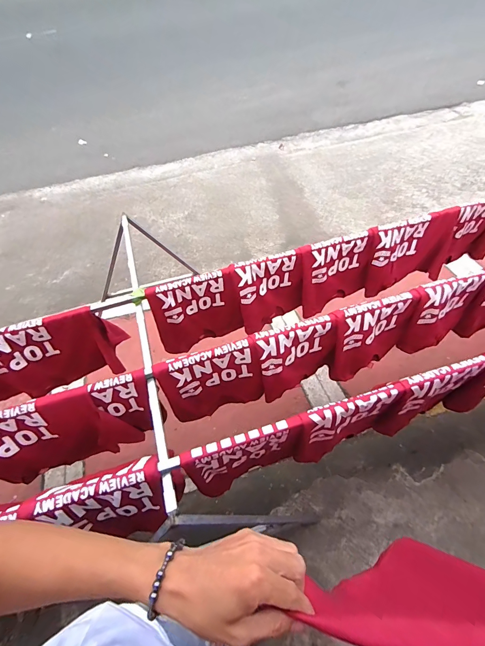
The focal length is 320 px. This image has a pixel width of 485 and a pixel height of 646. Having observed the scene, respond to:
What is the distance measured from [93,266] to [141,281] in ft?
1.19

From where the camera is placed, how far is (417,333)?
1.12m

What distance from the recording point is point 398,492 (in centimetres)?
125.0

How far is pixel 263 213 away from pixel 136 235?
0.96m

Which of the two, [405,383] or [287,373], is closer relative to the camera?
[405,383]

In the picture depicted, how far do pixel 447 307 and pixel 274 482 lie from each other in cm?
91.0

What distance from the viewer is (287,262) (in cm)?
115.7

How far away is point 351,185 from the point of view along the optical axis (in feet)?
8.42

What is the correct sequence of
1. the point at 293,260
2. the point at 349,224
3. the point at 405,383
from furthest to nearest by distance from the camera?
the point at 349,224, the point at 293,260, the point at 405,383

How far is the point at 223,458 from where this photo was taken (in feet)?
2.56

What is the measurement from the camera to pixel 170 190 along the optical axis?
2.69m

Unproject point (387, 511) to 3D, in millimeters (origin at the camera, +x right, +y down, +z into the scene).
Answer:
(549, 710, 1227)

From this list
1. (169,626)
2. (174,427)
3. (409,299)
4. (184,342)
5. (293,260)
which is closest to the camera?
(169,626)

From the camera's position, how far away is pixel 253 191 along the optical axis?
261.7 cm

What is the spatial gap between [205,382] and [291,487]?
636 mm

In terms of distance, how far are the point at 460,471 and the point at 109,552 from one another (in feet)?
4.74

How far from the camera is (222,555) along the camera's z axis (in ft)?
0.96

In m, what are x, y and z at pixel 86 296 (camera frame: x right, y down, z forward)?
(-1.035, -0.178, 2.108)

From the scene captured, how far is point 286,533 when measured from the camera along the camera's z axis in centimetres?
116.9

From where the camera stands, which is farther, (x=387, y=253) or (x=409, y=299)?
(x=387, y=253)

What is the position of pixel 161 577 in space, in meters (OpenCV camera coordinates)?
(-0.071, 0.221, 0.281)

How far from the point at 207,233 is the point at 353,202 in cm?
113.6

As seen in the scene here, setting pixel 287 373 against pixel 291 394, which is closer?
pixel 287 373
